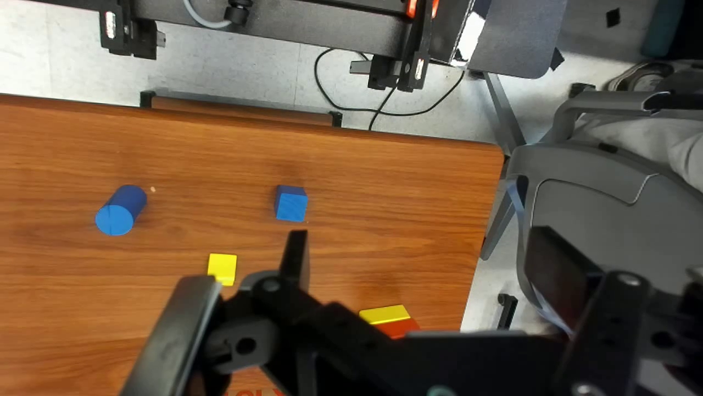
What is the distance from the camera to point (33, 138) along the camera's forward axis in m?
0.37

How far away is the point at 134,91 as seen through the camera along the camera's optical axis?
42.63 inches

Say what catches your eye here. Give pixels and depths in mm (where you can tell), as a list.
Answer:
- blue cube (291,204): 425 mm
- yellow wedge (222,268): 456 mm
- blue cylinder (122,210): 356 mm
- plain orange block (397,328)

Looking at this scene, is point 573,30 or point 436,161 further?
point 573,30

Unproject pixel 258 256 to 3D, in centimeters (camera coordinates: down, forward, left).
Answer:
(6.6, 47.0, 10.9)

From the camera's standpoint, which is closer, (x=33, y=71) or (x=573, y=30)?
(x=33, y=71)

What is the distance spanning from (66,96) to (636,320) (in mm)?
1289

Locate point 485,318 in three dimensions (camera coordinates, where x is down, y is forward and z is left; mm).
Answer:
(497, 1677, -556)

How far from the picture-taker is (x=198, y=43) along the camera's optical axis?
1077 mm

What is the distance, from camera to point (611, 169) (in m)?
0.68

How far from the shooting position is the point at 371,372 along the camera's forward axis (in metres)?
0.08

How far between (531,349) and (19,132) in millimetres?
454

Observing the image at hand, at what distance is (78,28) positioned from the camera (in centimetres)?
100.3

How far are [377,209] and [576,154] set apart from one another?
459 mm

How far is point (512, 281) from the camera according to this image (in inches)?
64.74

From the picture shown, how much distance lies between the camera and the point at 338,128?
17.97 inches

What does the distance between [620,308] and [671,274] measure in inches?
26.07

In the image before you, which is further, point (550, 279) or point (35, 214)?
point (35, 214)
